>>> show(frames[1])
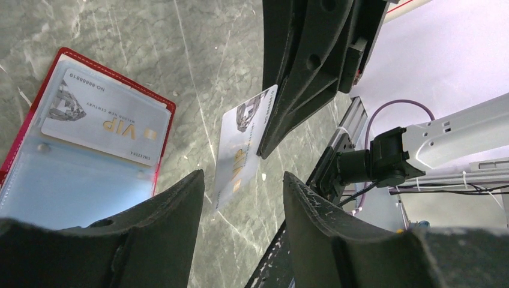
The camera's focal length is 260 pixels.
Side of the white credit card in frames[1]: left.
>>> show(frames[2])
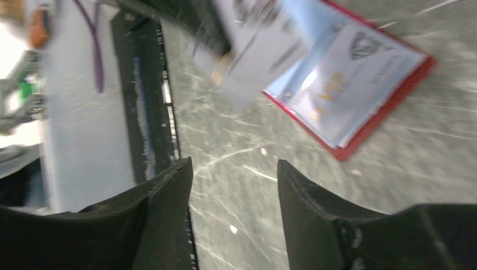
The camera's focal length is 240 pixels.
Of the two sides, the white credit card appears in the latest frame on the right.
